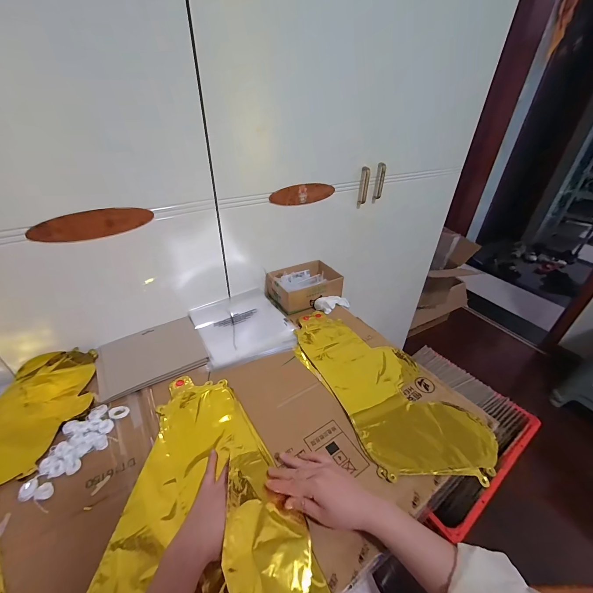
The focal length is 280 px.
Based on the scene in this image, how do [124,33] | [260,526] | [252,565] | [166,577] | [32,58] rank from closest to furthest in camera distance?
[166,577] < [252,565] < [260,526] < [32,58] < [124,33]

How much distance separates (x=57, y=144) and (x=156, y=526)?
66.3 cm

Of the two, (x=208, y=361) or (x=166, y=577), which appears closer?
(x=166, y=577)

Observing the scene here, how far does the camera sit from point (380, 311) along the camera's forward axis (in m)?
1.561

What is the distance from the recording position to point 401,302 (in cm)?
148.5

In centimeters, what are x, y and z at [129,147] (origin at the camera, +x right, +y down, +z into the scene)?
(-36.7, -32.9, 60.9)

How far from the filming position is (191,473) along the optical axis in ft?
1.375

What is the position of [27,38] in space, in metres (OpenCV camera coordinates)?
(-0.451, -0.432, 0.464)

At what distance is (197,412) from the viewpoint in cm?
50.2

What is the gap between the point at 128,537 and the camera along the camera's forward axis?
0.356 m

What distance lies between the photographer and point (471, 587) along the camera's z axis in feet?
0.951

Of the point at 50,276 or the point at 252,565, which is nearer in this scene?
the point at 252,565

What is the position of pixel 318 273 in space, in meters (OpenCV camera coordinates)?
(0.069, -0.072, 0.867)

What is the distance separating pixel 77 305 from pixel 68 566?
0.440 m

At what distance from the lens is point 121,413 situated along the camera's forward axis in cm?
49.4

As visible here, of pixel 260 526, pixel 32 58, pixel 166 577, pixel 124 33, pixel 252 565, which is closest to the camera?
pixel 166 577

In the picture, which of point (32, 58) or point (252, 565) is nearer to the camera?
point (252, 565)

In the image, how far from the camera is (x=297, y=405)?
1.680 ft

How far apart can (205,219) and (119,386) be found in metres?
0.410

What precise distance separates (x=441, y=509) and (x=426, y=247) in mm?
1021

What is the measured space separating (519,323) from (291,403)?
2.439m

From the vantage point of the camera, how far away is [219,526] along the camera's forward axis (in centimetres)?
33.9

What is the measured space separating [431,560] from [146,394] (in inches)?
19.92
